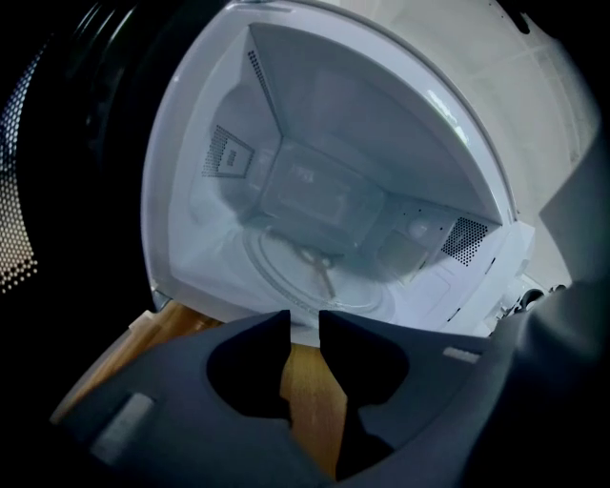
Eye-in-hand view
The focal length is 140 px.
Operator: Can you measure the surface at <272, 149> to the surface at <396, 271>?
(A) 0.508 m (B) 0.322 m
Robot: B
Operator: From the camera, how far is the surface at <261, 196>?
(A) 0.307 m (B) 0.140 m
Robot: A
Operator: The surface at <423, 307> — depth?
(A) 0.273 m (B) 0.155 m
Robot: B
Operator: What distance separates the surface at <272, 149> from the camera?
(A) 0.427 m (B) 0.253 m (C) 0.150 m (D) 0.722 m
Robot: B
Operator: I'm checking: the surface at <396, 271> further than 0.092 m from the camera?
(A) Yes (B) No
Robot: A
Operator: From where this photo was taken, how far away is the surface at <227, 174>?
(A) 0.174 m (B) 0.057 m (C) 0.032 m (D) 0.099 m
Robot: A
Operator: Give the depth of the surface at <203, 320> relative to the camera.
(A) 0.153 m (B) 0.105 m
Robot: B
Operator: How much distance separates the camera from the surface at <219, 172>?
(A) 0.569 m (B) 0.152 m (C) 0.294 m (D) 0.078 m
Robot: B
